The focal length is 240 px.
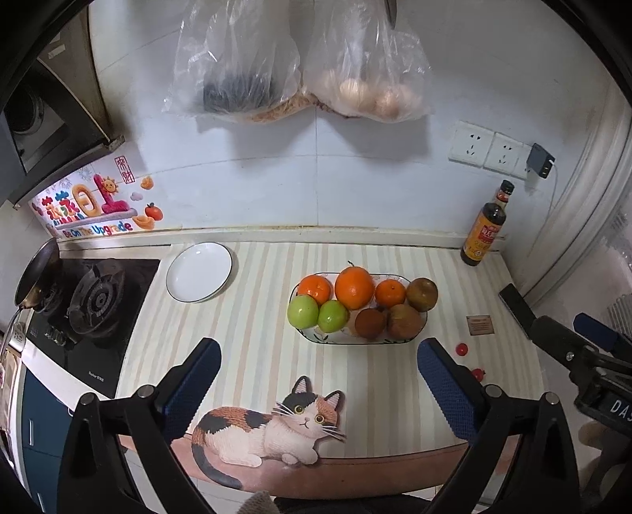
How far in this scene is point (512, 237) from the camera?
0.540m

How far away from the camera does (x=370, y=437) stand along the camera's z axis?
0.332 metres

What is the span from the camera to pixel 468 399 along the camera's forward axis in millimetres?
62

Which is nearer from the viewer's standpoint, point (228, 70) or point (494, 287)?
point (228, 70)

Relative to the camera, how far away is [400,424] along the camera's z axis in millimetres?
342

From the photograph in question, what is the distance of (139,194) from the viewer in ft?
1.581

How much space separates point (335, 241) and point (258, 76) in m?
0.422

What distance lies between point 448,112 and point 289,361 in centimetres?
54.3

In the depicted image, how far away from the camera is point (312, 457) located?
31.3 cm

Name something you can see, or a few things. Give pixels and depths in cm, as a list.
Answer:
- fruit bowl (316, 336): 43.6 cm

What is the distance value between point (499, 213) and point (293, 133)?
1.532 ft

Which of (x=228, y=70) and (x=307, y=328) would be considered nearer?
(x=228, y=70)

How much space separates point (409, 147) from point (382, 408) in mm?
479

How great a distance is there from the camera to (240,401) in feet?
1.226

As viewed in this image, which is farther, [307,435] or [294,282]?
[294,282]

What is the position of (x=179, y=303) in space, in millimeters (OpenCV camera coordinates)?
(-321, 81, 496)

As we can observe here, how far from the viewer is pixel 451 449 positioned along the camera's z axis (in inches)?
11.70

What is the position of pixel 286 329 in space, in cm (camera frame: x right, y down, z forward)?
(-6.1, 12.0, 46.2)
